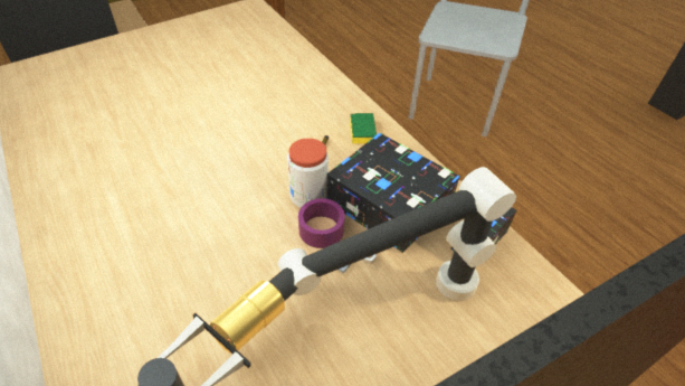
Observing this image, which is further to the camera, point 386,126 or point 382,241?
point 386,126

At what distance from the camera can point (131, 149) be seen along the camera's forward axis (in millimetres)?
1201

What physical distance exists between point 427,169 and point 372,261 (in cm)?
23.1

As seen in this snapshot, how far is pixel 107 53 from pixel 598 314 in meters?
1.60

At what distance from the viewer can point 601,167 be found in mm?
2411

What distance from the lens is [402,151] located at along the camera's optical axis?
3.571 ft

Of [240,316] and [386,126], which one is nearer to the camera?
[240,316]

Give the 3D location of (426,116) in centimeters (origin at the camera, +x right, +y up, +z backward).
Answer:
(44.0, 40.3, -264.1)

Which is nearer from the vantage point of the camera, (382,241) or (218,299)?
(382,241)

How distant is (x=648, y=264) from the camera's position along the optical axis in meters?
0.31

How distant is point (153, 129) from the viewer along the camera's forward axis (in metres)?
1.26

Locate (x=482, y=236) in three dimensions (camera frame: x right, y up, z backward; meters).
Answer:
(0.226, -0.071, -0.819)

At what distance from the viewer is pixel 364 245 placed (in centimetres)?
80.6

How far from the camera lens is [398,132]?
1272 millimetres

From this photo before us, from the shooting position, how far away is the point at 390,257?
1002 millimetres

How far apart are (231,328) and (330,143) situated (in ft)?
2.03

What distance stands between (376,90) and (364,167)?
6.006ft

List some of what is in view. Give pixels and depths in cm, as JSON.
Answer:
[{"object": "jar", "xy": [307, 170], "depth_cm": 99.2}, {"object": "sponge", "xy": [362, 126], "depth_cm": 124.3}]
